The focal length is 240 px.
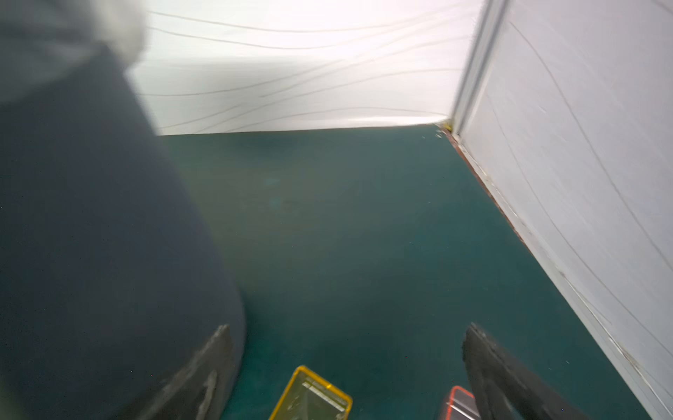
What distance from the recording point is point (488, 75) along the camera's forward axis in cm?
40.6

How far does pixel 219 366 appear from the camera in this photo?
0.287 feet

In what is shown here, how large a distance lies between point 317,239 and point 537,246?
10.50 inches

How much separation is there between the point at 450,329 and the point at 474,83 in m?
0.398

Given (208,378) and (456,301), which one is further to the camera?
(456,301)

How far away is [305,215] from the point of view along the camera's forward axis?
30.7 centimetres

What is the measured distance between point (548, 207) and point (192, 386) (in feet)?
1.270

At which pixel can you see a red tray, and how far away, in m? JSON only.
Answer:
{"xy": [456, 399], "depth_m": 0.178}

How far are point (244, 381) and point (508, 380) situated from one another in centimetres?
19.4

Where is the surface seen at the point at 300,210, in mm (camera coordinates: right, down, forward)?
(-59, 7, 312)

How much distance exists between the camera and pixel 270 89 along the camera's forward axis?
16.36 inches

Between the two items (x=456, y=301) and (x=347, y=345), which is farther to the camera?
(x=456, y=301)

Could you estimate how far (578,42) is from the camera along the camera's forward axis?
0.265m

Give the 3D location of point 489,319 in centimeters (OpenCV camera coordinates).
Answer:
(13.7, 10.2, 22.6)

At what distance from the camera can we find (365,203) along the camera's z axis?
32.4cm

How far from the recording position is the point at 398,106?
0.463 metres

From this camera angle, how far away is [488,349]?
80 mm

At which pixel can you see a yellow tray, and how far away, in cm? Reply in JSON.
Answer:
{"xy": [313, 396], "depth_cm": 17.1}

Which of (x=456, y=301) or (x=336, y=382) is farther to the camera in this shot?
(x=456, y=301)

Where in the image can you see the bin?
[109,218]
